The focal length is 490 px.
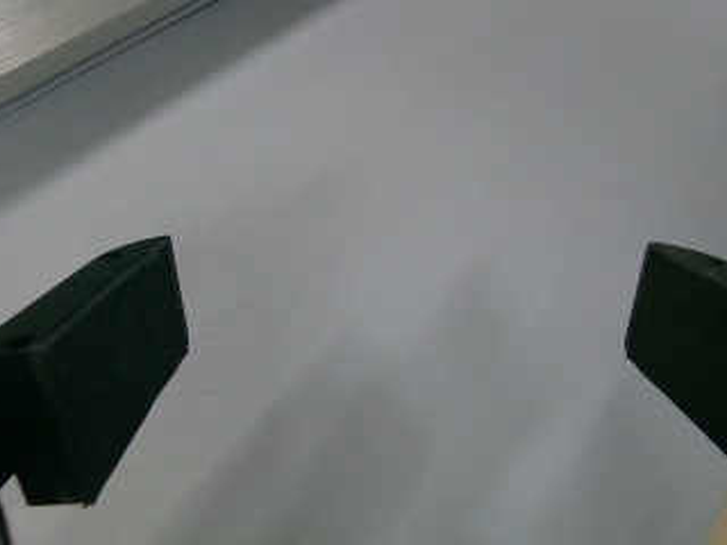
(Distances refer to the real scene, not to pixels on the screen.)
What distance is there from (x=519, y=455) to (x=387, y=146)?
119mm

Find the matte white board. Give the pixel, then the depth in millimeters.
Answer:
(437,171), 184 millimeters

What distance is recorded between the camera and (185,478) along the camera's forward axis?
0.128 m

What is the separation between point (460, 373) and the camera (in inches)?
5.66

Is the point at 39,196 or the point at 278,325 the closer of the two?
the point at 278,325

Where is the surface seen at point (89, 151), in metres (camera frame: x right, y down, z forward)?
(-0.103, -0.046, 0.186)

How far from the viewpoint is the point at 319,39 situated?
22.4 centimetres

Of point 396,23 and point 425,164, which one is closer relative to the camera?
point 425,164

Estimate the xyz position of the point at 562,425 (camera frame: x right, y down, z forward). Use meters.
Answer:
(0.056, 0.043, 0.136)

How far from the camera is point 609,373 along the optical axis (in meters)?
0.144

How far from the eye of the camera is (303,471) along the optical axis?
12.9 cm

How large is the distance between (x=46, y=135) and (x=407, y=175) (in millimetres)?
139

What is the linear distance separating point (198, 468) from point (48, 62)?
6.56 inches

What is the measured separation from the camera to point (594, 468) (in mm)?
130

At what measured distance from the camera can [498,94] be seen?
0.208 m

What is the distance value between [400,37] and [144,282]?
0.185 m

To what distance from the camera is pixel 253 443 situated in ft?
0.435

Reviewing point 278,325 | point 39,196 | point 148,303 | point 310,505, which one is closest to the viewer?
point 148,303
